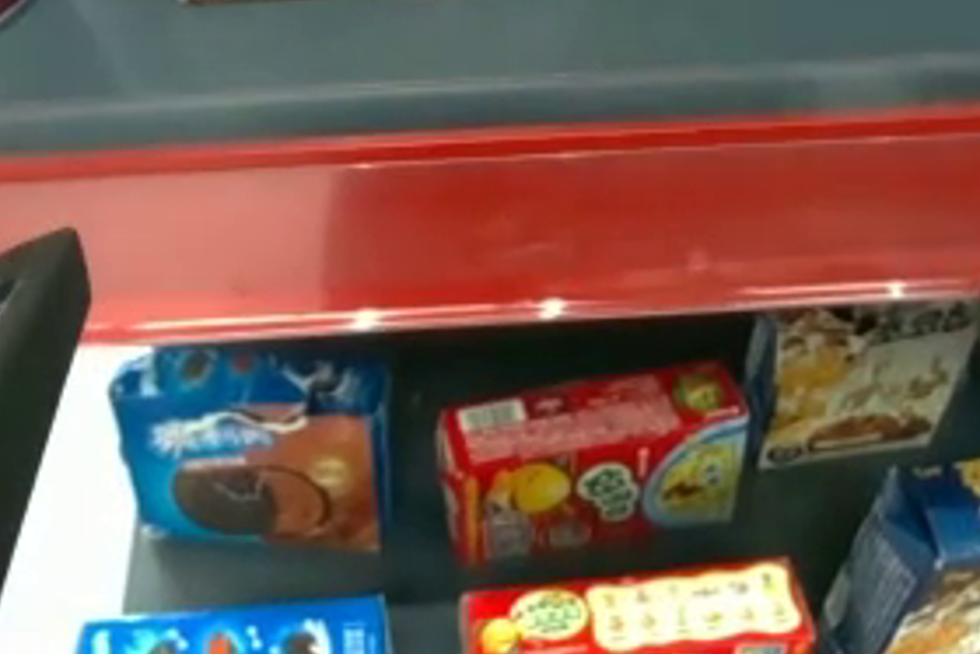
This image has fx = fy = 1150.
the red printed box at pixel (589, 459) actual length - 15.0 centimeters
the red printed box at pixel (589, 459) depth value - 56.7 centimeters
